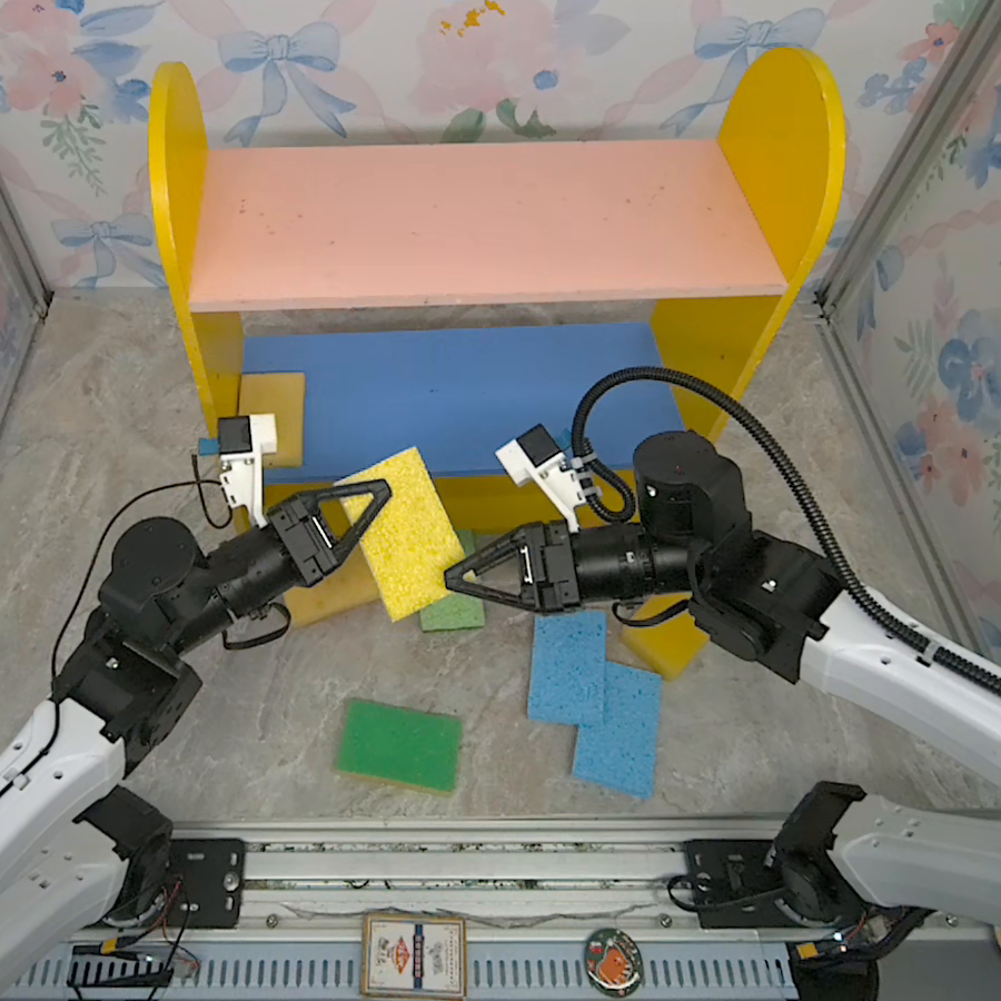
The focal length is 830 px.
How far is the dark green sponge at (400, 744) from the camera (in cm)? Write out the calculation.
Real size: about 11.8 cm
Edges: (341, 731), (460, 757)
Apparent size = sqrt((460 - 341)^2 + (757 - 731)^2) = 122 px
Depth = focal length * real size / apparent size = 830 * 11.8 / 122 = 80.3 cm
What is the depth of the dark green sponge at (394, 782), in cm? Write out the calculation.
Real size: about 11.3 cm
Edges: (336, 769), (451, 795)
Apparent size = sqrt((451 - 336)^2 + (795 - 769)^2) = 118 px
Depth = focal length * real size / apparent size = 830 * 11.3 / 118 = 79.5 cm
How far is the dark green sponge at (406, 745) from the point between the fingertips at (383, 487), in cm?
30.4
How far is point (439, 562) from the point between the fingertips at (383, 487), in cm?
7.6
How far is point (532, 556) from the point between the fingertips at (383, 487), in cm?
13.8
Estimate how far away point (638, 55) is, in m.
0.990
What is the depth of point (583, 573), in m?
0.622
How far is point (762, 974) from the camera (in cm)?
71.8
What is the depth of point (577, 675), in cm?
85.6
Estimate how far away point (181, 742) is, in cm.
83.7
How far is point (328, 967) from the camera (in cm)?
72.1
